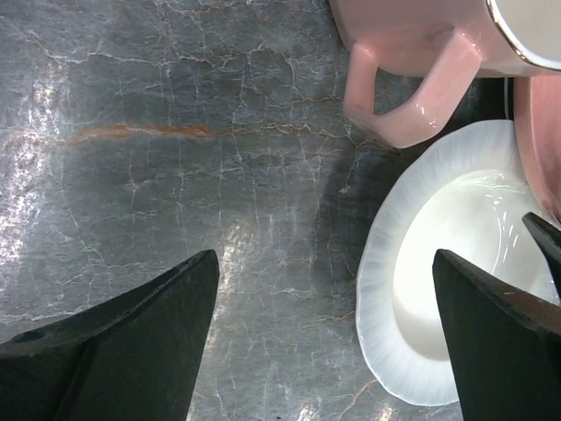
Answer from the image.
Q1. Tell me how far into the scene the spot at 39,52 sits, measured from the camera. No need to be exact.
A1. ~166 mm.

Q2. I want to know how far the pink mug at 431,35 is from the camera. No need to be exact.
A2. ~126 mm.

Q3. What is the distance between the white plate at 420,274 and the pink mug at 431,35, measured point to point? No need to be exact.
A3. ~162 mm.

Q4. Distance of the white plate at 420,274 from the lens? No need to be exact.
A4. ~248 mm.

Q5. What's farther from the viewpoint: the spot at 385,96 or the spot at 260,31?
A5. The spot at 385,96.

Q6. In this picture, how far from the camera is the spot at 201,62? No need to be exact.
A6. ~185 mm.

